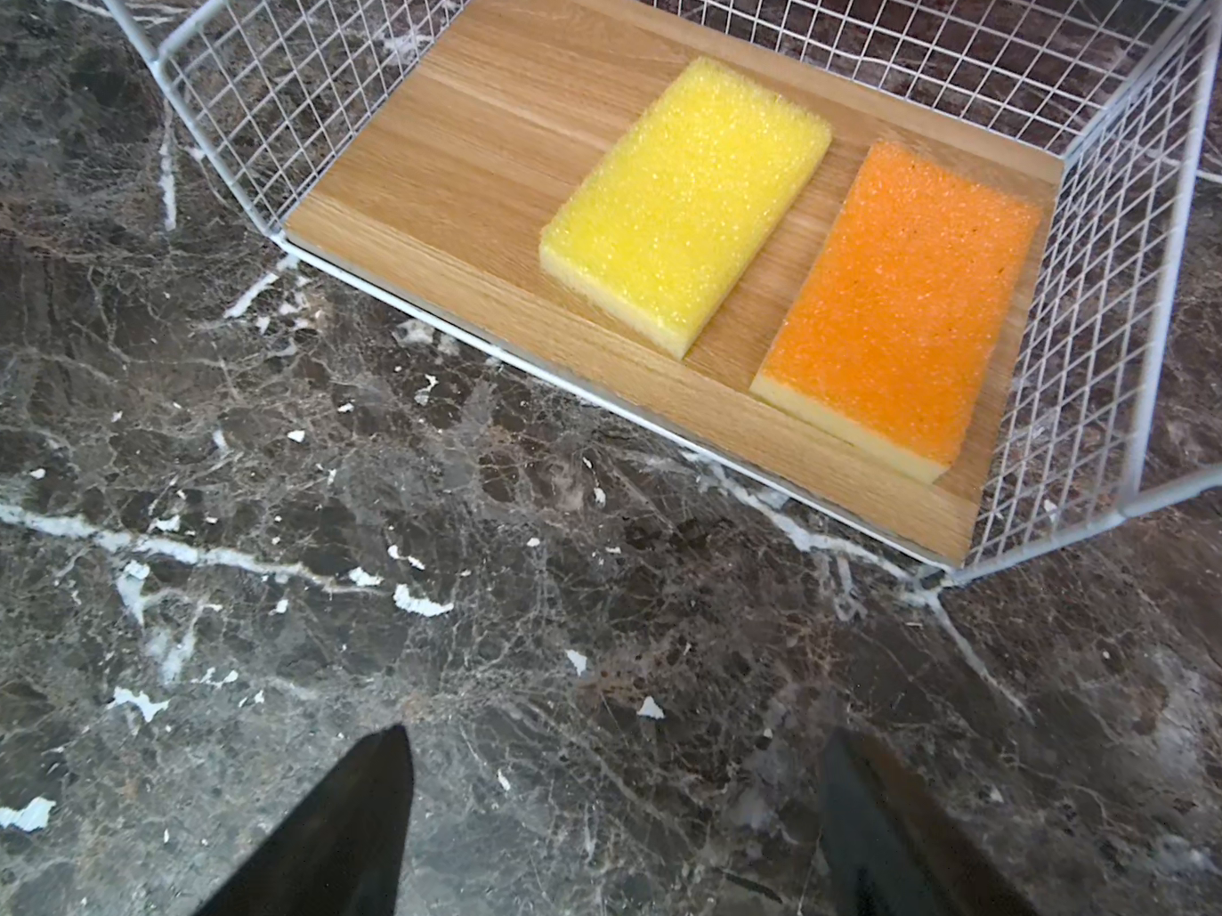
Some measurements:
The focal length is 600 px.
<question>Imagine wiping the image blank with a sideways stroke beginning at the right border. Does the marble vanish ahead of the centre point?</question>
<answer>no</answer>
<question>If a short strip of tape had to go all the way around its width, which is it more likely to reach around, the orange sponge at (888, 336) or the bottom board at (432, 206)?</question>
<answer>the orange sponge</answer>
<question>If the orange sponge at (888, 336) were pushed directly toward the centre of the photo, which way would it move in the image, right or left?</question>
<answer>left</answer>
<question>Suppose someone pokes the marble so it slides right in the picture; does it go toward the centre or away from the centre of the frame?</question>
<answer>toward the centre</answer>
<question>Which of the yellow sponge at (657, 236) or the bottom board at (432, 206) would be the wrong answer to 'which is smaller in real life?'</question>
<answer>the bottom board</answer>
<question>If you trim the photo inward from its right edge, which gets cut off first, the yellow sponge at (657, 236) or the orange sponge at (888, 336)?</question>
<answer>the orange sponge</answer>
